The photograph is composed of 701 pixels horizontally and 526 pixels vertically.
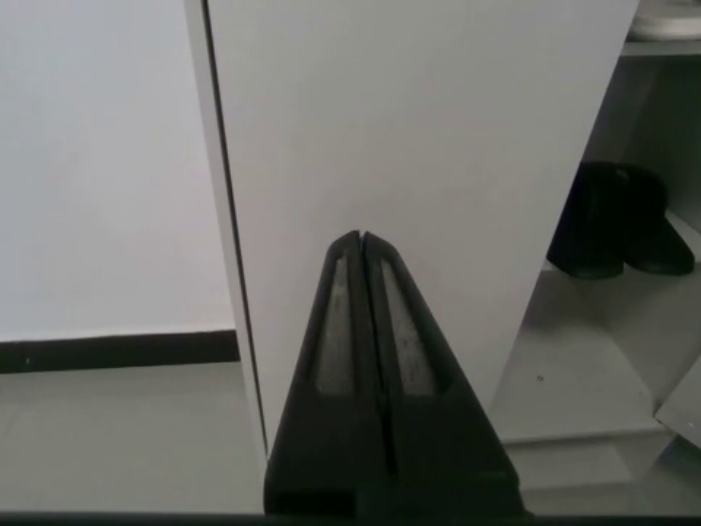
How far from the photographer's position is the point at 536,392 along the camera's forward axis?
0.606m

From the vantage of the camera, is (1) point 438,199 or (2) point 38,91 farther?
(2) point 38,91

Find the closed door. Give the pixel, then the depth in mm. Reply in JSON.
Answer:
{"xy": [412, 119], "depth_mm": 282}

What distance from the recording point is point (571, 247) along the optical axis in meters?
0.469

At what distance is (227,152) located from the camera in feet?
0.889

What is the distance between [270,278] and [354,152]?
108mm

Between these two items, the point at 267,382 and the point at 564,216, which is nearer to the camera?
the point at 267,382

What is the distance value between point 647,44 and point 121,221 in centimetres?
57.1

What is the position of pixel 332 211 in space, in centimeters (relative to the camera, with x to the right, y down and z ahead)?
(-1.2, -3.4, 31.0)

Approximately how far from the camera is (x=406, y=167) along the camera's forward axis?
0.988ft

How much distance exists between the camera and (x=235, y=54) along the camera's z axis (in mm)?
239

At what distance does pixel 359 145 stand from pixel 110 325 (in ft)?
1.910

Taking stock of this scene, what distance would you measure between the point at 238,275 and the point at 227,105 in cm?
11.7

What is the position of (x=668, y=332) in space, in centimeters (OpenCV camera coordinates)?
(36.8, 8.1, 57.1)

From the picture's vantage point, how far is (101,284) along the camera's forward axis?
0.657 metres

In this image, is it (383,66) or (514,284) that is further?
(514,284)

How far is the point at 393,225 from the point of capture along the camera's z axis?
0.327 m

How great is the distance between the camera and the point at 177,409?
0.702 meters
